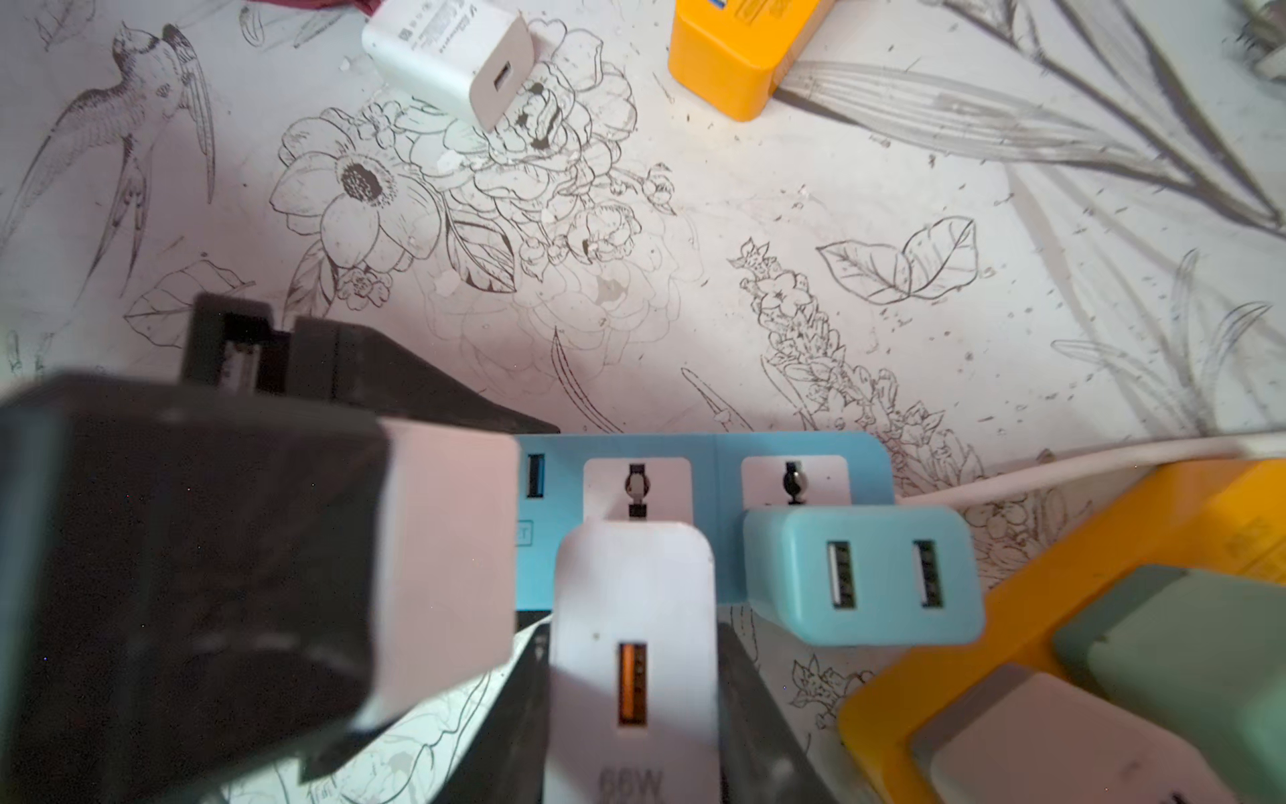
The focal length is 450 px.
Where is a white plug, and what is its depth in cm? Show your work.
Pixel: (631, 632)
Endpoints: (550, 662), (717, 662)
Size in pixels = 717 - 550 = 167 px
Actual size: about 2.9 cm
Depth = focal length * actual size / size in pixels = 450 * 2.9 / 167 = 7.8 cm
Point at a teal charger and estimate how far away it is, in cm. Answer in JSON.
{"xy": [854, 573], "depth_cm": 9.2}
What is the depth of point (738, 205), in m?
0.200
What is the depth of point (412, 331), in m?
0.196
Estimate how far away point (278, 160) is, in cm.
21.8
